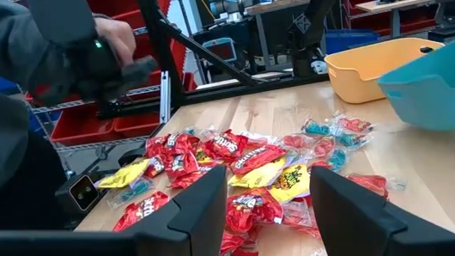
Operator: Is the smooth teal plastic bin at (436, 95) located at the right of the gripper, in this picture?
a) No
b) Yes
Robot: b)
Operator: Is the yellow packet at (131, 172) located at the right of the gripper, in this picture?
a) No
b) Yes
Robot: a)
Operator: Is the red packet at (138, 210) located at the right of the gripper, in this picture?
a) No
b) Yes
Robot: a)
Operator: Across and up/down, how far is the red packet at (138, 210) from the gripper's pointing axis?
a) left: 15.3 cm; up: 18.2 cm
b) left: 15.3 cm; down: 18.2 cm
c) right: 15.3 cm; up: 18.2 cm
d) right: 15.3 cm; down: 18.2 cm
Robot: b)
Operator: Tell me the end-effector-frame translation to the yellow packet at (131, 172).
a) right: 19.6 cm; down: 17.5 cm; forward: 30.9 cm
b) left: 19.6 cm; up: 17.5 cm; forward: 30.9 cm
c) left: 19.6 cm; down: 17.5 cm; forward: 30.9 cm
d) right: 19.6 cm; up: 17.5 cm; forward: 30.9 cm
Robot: c)
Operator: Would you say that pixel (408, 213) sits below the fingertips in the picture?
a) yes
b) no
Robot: a)
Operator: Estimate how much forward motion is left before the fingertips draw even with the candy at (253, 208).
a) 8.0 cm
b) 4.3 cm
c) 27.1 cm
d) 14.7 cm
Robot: d)
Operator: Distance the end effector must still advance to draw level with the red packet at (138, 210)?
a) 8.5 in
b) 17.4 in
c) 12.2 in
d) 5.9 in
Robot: a)
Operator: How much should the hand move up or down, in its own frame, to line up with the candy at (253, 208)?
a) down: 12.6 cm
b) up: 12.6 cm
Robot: a)
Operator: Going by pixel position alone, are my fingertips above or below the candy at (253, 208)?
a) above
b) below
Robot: a)
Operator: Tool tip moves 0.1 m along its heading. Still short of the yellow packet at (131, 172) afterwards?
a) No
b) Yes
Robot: b)
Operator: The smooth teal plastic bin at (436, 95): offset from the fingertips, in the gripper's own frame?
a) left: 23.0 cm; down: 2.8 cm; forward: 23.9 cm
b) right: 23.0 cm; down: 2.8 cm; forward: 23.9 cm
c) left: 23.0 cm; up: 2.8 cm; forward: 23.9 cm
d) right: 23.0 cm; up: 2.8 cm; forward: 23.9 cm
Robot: b)
